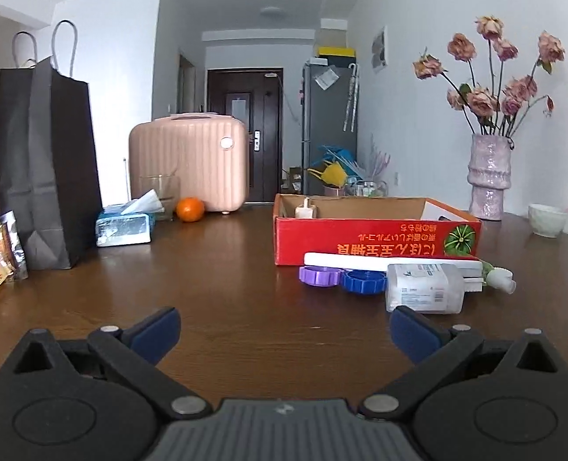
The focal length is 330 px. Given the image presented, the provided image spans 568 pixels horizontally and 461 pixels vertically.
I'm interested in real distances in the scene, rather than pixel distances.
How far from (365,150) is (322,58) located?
117.7cm

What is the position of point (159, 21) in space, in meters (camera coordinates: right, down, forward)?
(-1.192, -1.989, 2.513)

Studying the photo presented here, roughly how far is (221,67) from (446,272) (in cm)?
510.4

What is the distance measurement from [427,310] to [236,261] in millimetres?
283

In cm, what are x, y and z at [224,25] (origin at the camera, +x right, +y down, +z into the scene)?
(-84.7, -288.4, 393.6)

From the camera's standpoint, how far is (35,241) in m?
0.400

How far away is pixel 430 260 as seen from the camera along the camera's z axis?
36.9cm

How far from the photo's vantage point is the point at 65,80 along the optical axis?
0.424m

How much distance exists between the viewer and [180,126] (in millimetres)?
731

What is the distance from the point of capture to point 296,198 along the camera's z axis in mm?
664

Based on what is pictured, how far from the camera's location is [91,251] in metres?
0.502

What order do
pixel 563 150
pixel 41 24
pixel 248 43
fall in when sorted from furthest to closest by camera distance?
pixel 248 43 → pixel 41 24 → pixel 563 150

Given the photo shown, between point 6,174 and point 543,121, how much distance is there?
1284 millimetres

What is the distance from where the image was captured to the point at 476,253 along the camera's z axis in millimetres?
520

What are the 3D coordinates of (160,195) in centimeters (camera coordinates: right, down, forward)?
(-28.9, -8.1, 73.2)

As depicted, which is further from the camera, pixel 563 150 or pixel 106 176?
pixel 106 176

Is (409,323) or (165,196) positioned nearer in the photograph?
(409,323)

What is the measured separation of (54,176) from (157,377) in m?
0.450

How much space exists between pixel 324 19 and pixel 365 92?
1.483 metres

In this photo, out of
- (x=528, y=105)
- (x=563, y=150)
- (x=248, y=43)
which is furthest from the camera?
(x=248, y=43)

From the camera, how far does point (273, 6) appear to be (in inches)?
130.95

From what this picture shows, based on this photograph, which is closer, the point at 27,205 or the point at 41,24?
the point at 27,205

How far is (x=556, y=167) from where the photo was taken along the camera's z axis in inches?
27.42
